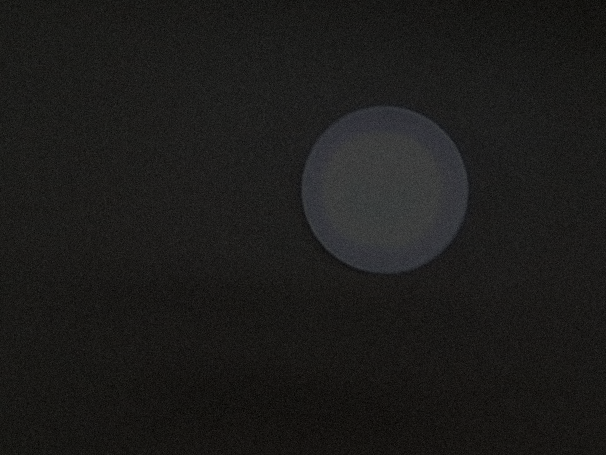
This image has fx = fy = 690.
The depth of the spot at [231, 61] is 54.0 cm.
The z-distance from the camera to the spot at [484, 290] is 53.9 cm.
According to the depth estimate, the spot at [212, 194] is 54.5 cm from the camera.
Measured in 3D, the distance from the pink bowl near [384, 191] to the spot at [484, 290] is 11.1 cm.
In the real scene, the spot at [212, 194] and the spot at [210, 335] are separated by 11.2 cm, point to point.
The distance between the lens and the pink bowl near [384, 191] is 53.8 cm.
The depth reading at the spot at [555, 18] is 52.8 cm.
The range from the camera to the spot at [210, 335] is 54.9 cm.
